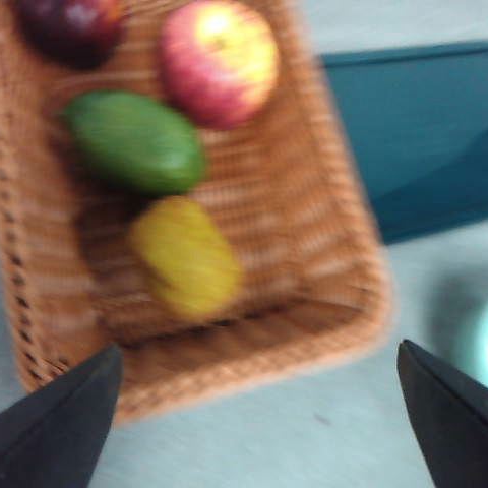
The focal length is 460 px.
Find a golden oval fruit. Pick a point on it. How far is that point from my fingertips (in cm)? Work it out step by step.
Where the fingertips would meet: pixel (265, 355), depth ≈ 12.3 cm
Golden oval fruit: pixel (185, 257), depth ≈ 24.6 cm
Forward = object depth − fingertip depth = 24.6 − 12.3 = 12.3 cm
Right of the fingertips ≈ -4.2 cm
Down from the fingertips ≈ -2.3 cm
Straight-line distance = √(forward² + right² + down²) = √(12.3² + (-4.2)² + (-2.3)²) = 13.2 cm
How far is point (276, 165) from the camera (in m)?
0.318
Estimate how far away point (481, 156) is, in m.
0.394
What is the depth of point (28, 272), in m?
0.219
